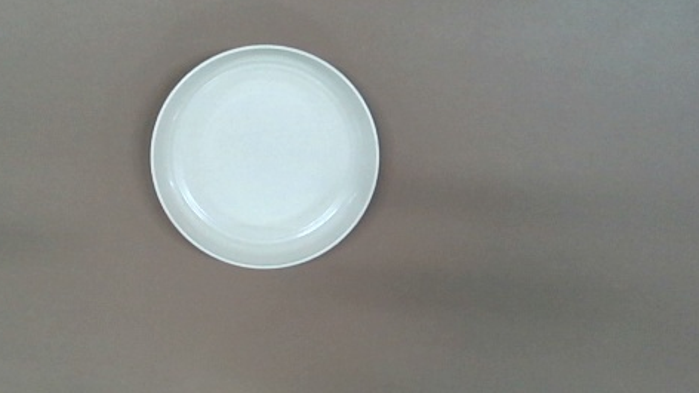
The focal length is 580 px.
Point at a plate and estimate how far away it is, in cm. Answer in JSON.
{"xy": [265, 140], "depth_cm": 51.3}
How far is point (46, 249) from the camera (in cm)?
54.7
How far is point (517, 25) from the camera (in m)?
0.492
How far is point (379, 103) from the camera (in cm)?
50.9
